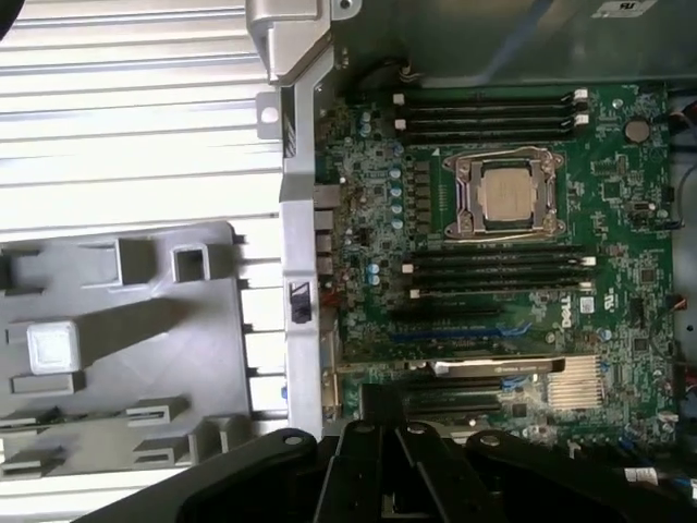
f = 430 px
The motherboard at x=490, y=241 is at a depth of 36 cm.
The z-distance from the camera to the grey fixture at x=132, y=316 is 30 cm.
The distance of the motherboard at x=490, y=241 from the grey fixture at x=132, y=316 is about 28 cm.
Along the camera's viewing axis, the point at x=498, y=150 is 36 cm out.
